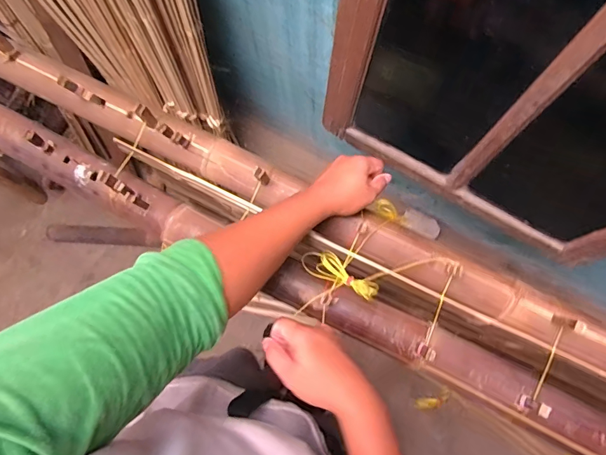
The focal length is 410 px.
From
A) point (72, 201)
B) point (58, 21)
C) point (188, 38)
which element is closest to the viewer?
point (188, 38)

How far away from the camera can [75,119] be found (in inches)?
57.13

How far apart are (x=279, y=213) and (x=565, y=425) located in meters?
0.472

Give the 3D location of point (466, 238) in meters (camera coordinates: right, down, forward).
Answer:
(0.565, 0.038, 1.409)

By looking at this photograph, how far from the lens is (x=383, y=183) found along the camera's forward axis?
59.7cm

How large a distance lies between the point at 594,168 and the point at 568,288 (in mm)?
851

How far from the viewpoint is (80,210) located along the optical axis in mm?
1533

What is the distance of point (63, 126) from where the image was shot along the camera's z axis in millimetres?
1612

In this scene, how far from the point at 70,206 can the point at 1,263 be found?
1.111 ft

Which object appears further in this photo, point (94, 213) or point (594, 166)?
point (94, 213)

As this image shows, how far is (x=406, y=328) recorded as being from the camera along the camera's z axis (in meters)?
0.573

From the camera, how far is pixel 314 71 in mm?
1005

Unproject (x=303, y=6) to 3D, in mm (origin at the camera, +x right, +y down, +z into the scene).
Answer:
(2, -435, 803)

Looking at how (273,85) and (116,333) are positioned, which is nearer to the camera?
(116,333)

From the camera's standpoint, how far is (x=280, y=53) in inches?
40.17

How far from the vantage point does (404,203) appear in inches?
56.61

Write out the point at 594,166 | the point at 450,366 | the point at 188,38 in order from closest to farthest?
the point at 450,366 → the point at 594,166 → the point at 188,38

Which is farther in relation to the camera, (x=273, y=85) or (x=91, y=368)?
(x=273, y=85)

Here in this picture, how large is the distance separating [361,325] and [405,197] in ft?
2.983

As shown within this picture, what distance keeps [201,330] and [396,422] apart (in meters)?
1.240

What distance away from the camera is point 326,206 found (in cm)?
52.1

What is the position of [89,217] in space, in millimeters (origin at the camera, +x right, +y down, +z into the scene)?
(-806, -37, 1538)

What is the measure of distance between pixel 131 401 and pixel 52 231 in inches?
58.19
